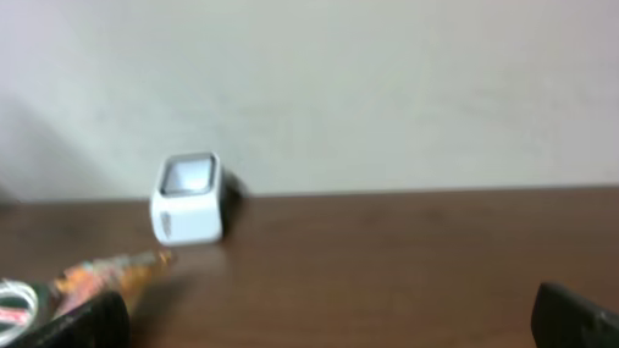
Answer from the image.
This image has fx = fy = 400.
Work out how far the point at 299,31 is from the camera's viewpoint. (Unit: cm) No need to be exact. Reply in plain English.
The depth at the point at 299,31 is 55 centimetres.
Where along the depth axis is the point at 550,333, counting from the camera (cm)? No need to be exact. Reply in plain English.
By my estimate, the point at 550,333 is 8 centimetres from the camera.
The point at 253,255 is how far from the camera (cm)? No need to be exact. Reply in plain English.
The point at 253,255 lies at roughly 49 centimetres from the camera.
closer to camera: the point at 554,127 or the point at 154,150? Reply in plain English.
Between the point at 554,127 and the point at 154,150, the lens is nearest to the point at 554,127.
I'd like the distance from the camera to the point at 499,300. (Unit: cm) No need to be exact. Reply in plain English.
By my estimate, the point at 499,300 is 38 centimetres from the camera.
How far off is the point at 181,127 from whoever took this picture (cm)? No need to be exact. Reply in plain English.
From where the picture was taken, the point at 181,127 is about 62 centimetres away.
